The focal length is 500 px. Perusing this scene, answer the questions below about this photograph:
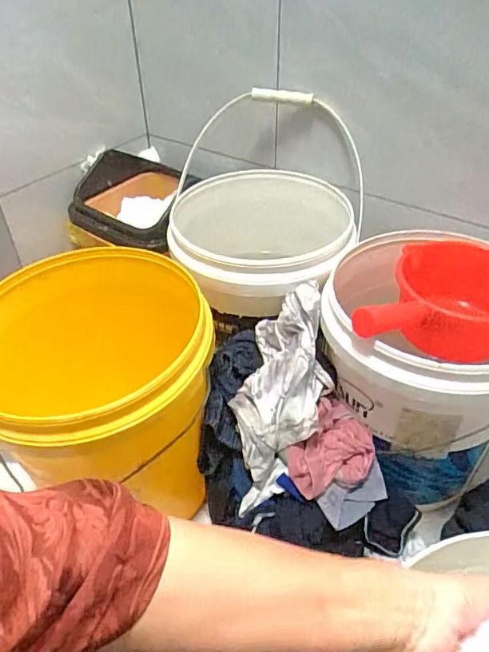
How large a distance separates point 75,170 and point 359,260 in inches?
21.90

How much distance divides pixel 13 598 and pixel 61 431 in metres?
0.307

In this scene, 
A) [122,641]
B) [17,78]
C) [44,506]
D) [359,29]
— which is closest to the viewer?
[44,506]

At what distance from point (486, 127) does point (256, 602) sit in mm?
662

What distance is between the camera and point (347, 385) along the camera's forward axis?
0.681 m

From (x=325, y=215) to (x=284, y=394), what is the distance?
386 millimetres

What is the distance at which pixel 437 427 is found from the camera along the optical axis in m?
0.633

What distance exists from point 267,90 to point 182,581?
722mm

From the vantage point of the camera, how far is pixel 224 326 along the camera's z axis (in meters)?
0.806

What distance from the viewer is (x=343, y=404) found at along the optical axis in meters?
0.695

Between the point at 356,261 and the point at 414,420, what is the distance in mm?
251

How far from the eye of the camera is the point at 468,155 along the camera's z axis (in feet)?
2.313

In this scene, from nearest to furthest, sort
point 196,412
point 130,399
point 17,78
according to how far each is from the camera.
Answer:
1. point 130,399
2. point 196,412
3. point 17,78

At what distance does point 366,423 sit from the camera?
2.239 feet

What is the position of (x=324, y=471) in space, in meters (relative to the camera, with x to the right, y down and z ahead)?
(0.103, 0.188, 0.648)

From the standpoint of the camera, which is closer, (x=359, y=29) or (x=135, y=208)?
(x=359, y=29)

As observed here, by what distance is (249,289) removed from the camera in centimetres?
72.5

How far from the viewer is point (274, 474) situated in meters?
0.655

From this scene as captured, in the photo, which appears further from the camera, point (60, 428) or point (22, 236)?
point (22, 236)

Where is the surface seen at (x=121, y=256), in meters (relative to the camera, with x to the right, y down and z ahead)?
(-0.176, -0.100, 0.718)

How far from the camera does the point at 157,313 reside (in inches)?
29.87

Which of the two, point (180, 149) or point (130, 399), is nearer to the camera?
point (130, 399)

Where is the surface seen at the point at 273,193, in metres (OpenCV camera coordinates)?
(0.052, -0.234, 0.893)
